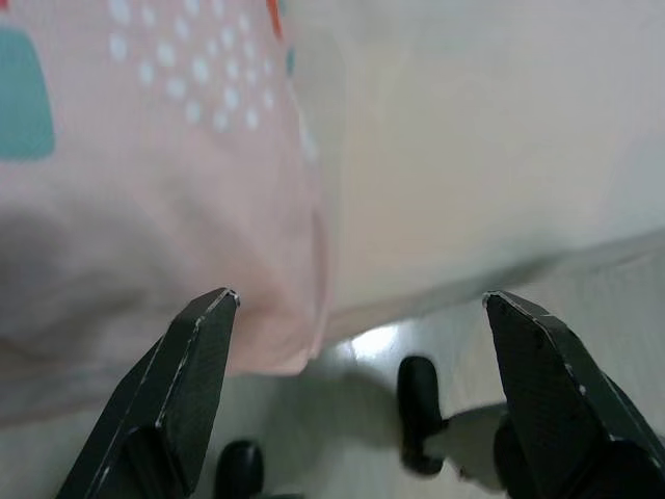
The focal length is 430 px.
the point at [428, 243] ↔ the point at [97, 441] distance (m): 0.256
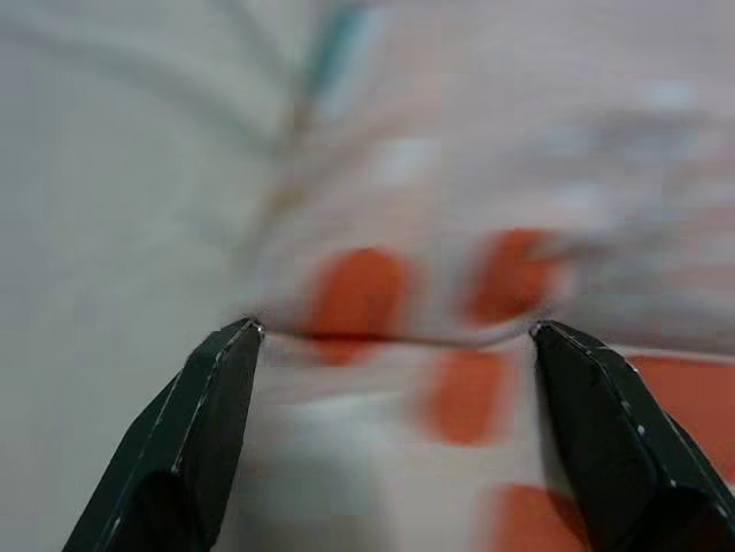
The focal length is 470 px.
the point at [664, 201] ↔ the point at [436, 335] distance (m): 0.067
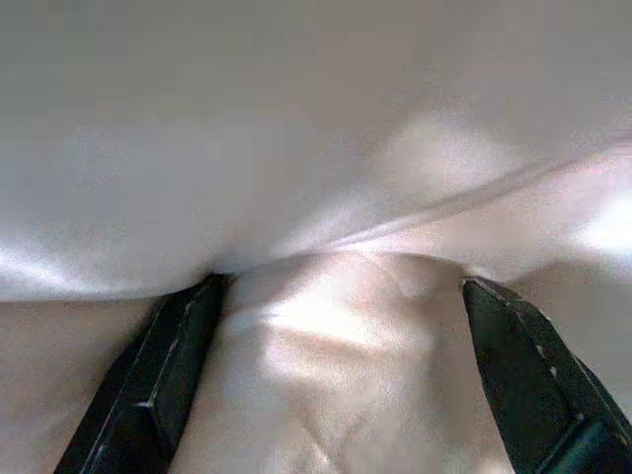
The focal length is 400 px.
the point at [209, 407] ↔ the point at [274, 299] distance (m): 0.027
